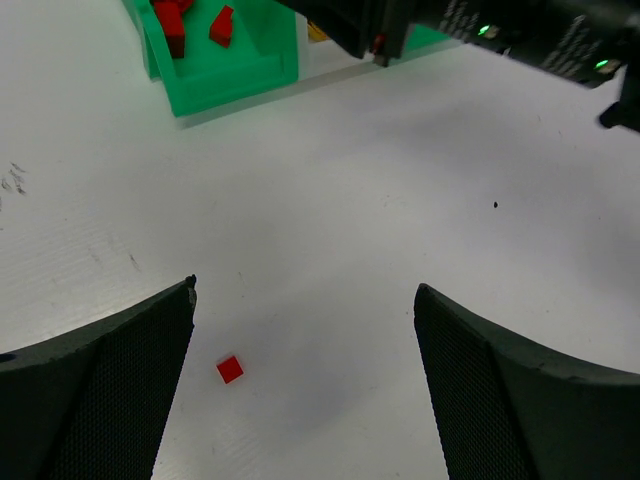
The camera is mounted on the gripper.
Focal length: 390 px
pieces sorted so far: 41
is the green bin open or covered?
it's open at the top, with no lid on it.
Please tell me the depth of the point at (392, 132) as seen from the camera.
42.3 cm.
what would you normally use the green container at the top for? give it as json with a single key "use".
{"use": "holding and sorting small items"}
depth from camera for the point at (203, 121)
35.5 cm.
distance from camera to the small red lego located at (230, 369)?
31.3 cm.
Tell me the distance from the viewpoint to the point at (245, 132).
36.6 cm.
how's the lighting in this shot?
it's fairly dim, with soft shadows across the pale surface.
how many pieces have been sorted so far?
41 pieces have been sorted so far.
